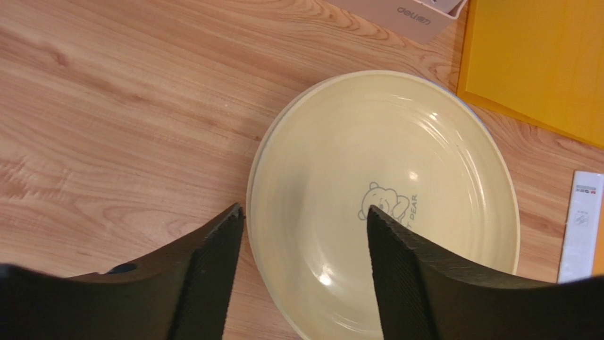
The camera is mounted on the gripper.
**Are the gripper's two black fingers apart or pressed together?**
Apart

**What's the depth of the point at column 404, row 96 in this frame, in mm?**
231 mm

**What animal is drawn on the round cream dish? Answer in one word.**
Bear

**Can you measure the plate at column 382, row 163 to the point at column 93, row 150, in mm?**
214 mm

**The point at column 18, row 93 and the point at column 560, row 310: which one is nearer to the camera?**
the point at column 560, row 310

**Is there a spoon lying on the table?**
No, there isn't.

